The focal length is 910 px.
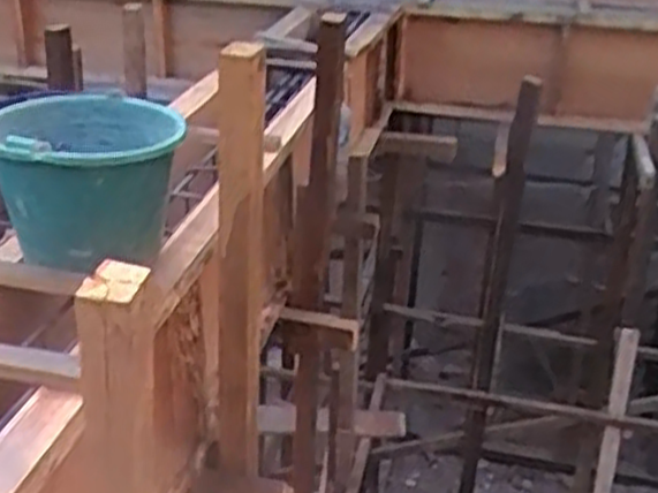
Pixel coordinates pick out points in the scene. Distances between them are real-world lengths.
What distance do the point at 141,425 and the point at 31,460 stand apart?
7.34 inches

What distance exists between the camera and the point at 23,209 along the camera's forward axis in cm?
136.9

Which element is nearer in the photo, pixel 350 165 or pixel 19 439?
pixel 19 439

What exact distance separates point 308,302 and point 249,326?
0.662 metres

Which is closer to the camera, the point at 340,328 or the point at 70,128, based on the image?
the point at 70,128

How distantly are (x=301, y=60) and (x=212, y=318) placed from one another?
1.268 m

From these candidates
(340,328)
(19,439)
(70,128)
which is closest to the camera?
(19,439)

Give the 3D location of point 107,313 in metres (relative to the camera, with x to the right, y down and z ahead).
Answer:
(-0.218, 0.066, 0.895)

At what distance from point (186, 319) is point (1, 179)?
409 mm

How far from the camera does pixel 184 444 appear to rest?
5.420ft

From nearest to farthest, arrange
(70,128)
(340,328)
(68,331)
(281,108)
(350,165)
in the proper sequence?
(68,331), (70,128), (340,328), (281,108), (350,165)

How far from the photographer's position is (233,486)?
1.704 metres

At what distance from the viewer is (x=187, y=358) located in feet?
5.331

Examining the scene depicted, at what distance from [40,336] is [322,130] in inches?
34.82

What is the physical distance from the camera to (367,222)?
2.918 metres

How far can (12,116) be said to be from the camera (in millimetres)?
1382

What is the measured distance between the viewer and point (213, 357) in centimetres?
160.5

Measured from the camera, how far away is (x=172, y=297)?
1.526 meters

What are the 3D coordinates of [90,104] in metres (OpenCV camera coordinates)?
(-0.412, -0.246, 1.570)

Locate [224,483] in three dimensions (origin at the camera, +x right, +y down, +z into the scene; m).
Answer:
(-0.197, 0.445, 1.712)

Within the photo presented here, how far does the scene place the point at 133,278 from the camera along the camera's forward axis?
931 mm

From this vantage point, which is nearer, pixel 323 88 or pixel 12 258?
pixel 12 258

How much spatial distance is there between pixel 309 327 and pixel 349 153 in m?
0.855
